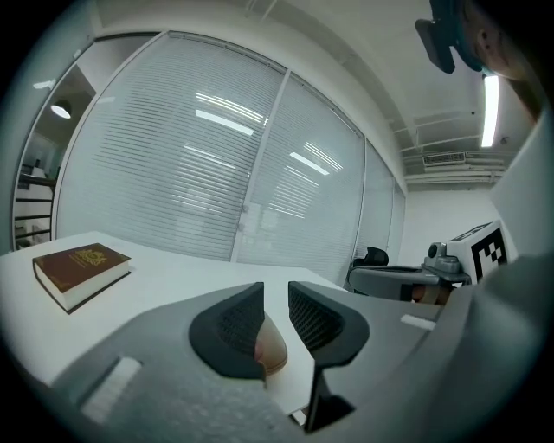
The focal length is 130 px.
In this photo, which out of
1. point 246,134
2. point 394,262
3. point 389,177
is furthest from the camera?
point 394,262

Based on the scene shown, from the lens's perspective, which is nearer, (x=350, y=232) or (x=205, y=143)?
(x=205, y=143)

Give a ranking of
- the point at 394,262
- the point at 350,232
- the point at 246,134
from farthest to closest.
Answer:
the point at 394,262
the point at 350,232
the point at 246,134

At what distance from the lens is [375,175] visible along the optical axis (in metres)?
1.417

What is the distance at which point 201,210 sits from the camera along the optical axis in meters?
0.572

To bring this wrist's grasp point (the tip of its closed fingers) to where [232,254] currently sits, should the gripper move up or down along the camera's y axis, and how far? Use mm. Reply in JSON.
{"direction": "down", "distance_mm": 130}

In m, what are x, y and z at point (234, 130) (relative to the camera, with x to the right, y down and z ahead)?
(-0.233, -0.492, 0.622)

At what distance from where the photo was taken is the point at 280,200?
77.9cm

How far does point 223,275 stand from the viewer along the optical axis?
477 millimetres

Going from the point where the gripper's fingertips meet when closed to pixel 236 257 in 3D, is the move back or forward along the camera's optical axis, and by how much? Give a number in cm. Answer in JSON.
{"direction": "forward", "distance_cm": 53.3}

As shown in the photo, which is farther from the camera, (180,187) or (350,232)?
(350,232)

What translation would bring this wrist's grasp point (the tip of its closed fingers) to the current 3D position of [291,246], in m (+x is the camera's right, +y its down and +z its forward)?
(0.090, 0.125, 0.725)

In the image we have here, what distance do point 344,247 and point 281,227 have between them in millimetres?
729

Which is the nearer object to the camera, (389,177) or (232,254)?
(232,254)

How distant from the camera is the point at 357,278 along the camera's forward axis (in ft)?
0.437

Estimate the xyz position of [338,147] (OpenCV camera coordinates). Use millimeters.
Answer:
(560, -649, 1033)

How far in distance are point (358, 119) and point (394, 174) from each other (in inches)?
55.21

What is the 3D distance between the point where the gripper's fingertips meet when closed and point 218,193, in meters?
0.604

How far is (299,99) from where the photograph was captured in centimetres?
82.1

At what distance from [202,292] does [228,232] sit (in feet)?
1.108

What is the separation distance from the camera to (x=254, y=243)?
0.710 metres

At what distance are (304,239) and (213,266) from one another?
0.596 metres

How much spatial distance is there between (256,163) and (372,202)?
146.6 centimetres

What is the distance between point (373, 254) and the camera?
1.118 meters

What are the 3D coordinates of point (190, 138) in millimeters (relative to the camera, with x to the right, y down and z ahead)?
(-433, -403, 523)

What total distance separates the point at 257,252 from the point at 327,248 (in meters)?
0.600

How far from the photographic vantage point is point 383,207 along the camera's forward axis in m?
1.577
